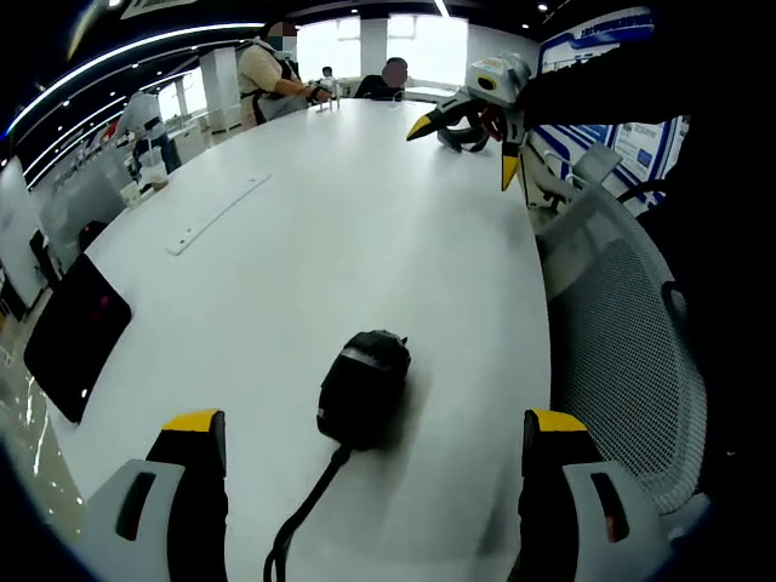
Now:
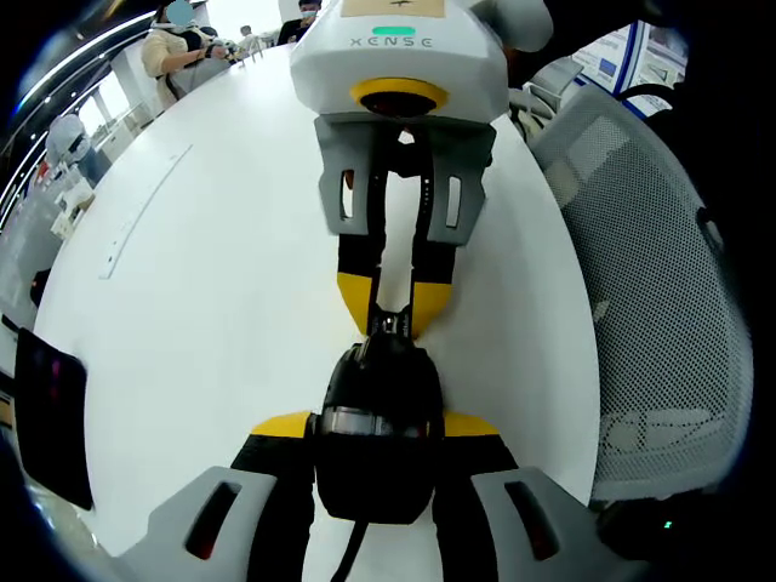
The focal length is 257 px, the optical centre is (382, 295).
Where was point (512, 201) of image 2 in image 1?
[505, 280]
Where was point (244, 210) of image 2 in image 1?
[307, 245]
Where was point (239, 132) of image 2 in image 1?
[311, 180]
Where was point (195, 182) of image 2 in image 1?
[270, 210]
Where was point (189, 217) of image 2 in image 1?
[262, 236]
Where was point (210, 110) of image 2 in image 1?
[287, 149]
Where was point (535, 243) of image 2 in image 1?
[514, 312]
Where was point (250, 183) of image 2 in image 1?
[315, 226]
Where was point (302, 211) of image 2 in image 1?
[350, 258]
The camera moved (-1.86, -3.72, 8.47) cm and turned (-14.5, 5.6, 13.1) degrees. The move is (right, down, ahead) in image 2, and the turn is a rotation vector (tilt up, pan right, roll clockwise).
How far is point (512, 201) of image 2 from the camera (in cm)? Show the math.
Match in image 1: (505, 280)
Lens distortion: too large to triangulate
Estimated depth ≈ 23.4 cm
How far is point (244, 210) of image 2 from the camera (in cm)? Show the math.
Match in image 1: (307, 245)
Lens distortion: too large to triangulate
Estimated depth ≈ 23.7 cm
